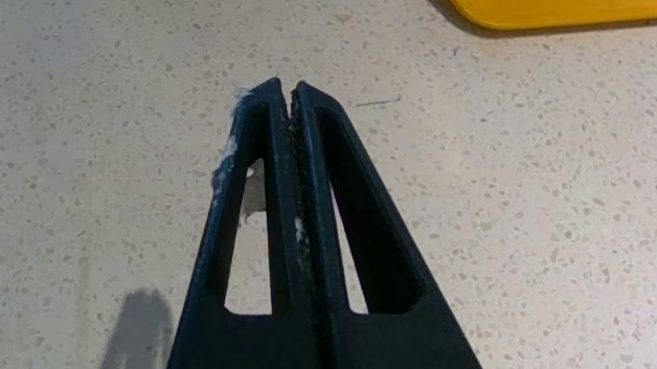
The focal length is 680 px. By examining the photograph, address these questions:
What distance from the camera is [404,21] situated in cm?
40.6

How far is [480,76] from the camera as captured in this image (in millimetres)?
395

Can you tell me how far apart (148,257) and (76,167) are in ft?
0.203

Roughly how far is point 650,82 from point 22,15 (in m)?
0.358

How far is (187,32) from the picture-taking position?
384mm

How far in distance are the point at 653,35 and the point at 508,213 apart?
15.1 centimetres

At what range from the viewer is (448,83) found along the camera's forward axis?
391mm

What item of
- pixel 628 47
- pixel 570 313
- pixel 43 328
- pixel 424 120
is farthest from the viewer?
pixel 628 47

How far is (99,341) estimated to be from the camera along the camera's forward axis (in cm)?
31.2

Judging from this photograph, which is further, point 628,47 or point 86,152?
point 628,47

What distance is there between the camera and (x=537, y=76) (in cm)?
39.9

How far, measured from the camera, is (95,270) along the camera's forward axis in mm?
325

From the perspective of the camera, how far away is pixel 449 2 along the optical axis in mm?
415

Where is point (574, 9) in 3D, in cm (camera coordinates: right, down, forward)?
(14.3, -10.4, 42.1)

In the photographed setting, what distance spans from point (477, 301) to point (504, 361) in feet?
0.094

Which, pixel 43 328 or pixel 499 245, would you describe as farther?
pixel 499 245

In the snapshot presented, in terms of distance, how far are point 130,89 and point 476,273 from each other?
202 mm

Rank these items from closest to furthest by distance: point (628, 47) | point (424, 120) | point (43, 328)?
point (43, 328) < point (424, 120) < point (628, 47)

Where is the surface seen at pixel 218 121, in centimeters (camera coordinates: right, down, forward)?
(-5.9, -3.4, 36.2)

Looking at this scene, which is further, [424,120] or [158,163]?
[424,120]

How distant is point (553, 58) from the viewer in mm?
406

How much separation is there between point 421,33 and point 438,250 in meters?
0.130

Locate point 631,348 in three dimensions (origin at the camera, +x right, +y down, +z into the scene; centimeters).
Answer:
(13.6, 7.4, 34.2)
